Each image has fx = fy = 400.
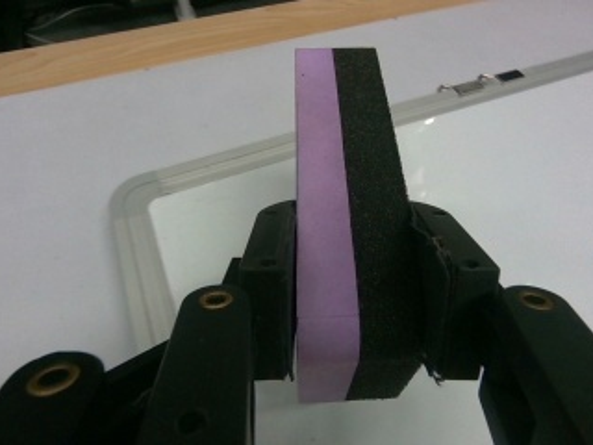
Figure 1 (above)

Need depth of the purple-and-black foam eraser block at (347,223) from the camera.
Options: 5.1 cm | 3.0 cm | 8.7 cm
8.7 cm
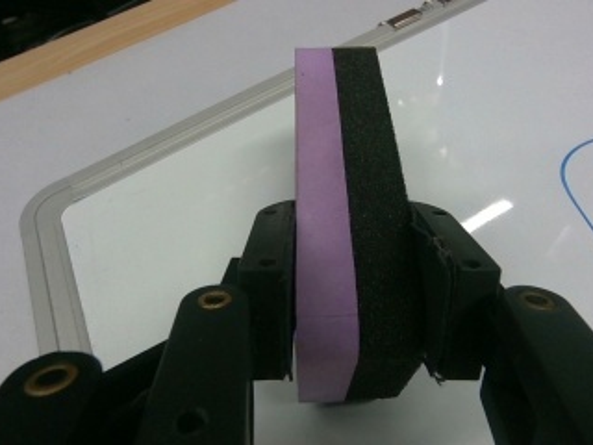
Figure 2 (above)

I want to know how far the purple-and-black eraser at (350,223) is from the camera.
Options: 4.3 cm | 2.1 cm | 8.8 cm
8.8 cm
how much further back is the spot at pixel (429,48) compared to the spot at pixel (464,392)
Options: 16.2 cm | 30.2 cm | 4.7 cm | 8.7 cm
8.7 cm
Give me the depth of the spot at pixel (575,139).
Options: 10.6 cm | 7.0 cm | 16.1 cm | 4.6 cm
16.1 cm
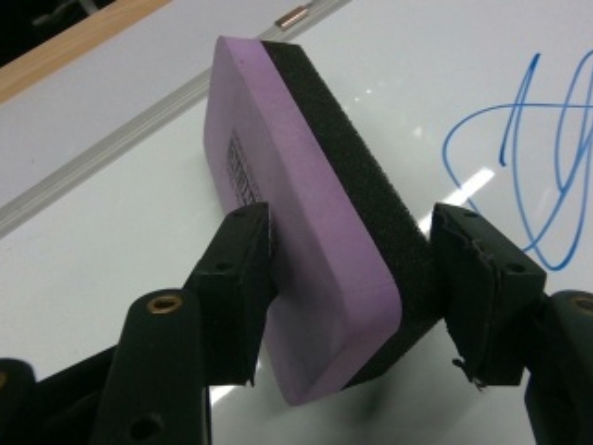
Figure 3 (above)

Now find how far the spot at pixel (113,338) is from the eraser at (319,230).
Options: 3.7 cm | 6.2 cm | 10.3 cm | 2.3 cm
10.3 cm
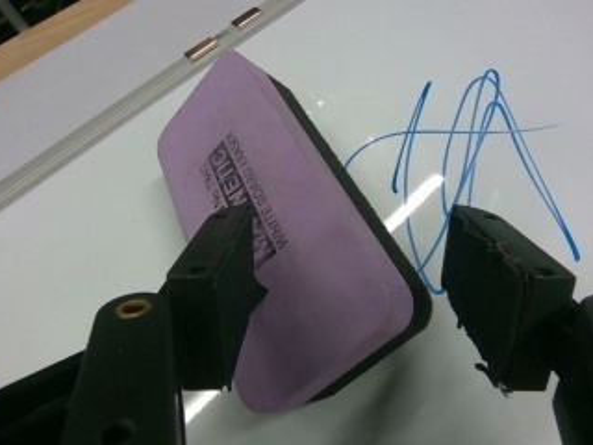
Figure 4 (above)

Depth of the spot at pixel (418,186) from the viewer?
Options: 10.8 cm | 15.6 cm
15.6 cm
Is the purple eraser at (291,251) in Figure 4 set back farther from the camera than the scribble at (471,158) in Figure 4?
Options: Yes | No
No
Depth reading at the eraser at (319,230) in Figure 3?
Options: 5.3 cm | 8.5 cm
8.5 cm
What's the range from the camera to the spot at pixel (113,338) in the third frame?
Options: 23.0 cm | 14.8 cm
14.8 cm
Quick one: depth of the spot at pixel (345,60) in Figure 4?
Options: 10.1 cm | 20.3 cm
20.3 cm
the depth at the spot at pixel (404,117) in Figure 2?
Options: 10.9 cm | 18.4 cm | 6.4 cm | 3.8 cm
18.4 cm
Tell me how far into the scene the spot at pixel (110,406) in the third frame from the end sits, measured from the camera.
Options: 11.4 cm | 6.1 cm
6.1 cm
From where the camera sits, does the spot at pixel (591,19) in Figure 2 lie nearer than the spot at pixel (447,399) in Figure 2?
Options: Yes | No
No
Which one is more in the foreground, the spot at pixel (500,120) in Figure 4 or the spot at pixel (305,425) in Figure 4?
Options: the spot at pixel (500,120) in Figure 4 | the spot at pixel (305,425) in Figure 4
the spot at pixel (305,425) in Figure 4
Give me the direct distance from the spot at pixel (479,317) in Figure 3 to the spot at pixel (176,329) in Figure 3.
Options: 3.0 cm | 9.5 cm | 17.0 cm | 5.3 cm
5.3 cm
